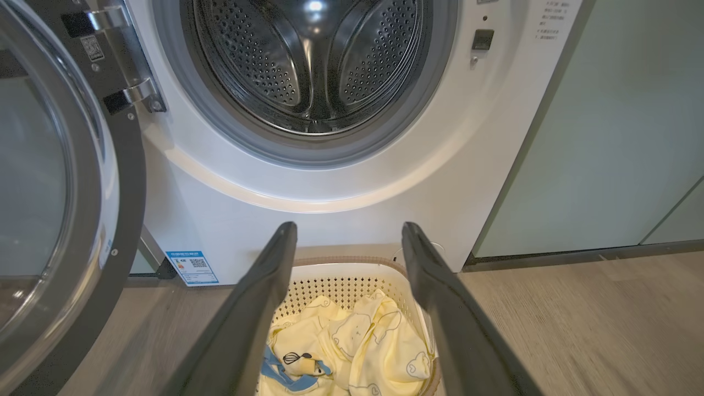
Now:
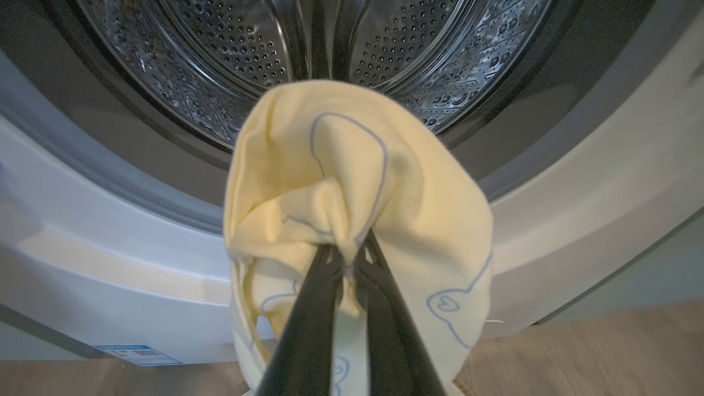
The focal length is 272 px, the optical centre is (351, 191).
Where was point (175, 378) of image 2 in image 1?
[211, 295]
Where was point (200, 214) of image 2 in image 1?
[254, 138]
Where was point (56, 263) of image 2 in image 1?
[178, 164]
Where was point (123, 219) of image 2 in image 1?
[217, 140]
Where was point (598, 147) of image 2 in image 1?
[442, 101]
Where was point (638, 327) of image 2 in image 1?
[572, 276]
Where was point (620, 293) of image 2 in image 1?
[521, 221]
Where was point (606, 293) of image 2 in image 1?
[509, 219]
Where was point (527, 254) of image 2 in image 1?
[428, 170]
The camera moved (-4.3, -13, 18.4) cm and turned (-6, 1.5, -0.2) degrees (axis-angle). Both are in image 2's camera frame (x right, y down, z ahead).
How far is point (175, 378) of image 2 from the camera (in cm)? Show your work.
In image 1: (211, 295)
Lens distortion: too large to triangulate
Estimated depth ≈ 40.5 cm
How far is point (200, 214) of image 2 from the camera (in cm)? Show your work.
In image 1: (254, 138)
Lens distortion: small
With the camera's turn undone = (254, 138) rotated by (6, -1.5, 0.2) degrees = (243, 107)
Parallax in y = 107 − 214 = -107 px
Pixels from centre = 107 − 191 = -84 px
Depth = (focal length × move down − pixels from centre × move ahead) ÷ parallax = (272 × (-13) − (-84) × 18.4) ÷ (-107) = (-3536 − (-1545.6)) ÷ (-107) = -1990.4 ÷ (-107) = 18.6 cm
